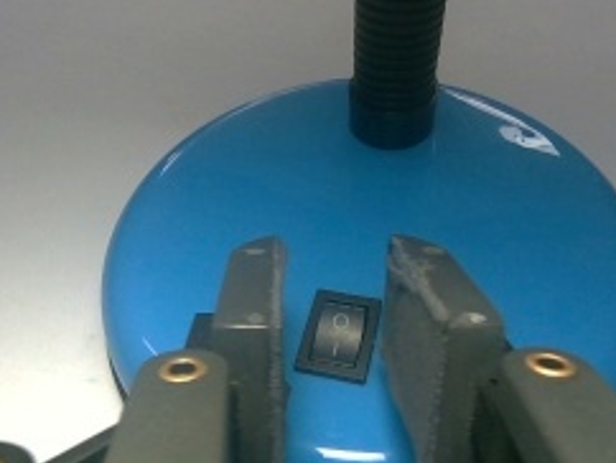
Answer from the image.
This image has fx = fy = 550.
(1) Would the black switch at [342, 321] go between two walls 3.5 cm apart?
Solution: yes
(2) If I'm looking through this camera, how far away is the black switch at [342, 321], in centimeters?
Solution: Its depth is about 11.7 cm.
